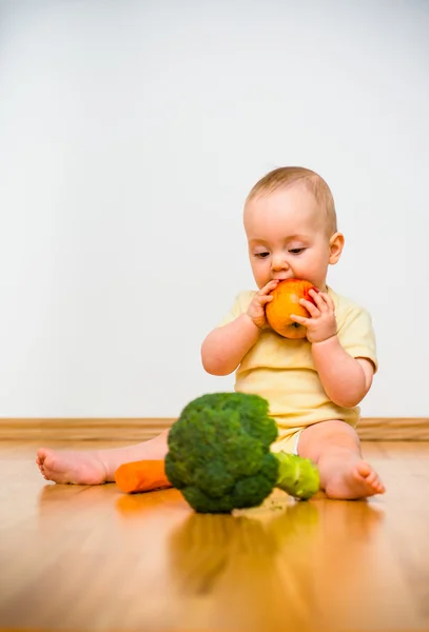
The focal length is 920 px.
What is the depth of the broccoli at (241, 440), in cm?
113.4
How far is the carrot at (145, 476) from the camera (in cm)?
139.6
